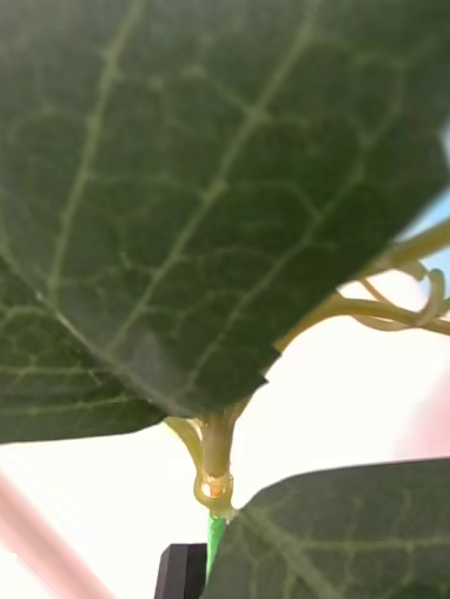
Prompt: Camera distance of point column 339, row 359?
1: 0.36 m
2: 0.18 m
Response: 2: 0.18 m

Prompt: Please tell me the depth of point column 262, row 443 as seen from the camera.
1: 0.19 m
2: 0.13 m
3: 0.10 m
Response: 1: 0.19 m

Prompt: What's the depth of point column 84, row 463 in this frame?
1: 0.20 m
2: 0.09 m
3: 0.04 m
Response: 1: 0.20 m

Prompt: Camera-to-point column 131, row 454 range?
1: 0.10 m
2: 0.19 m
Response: 2: 0.19 m

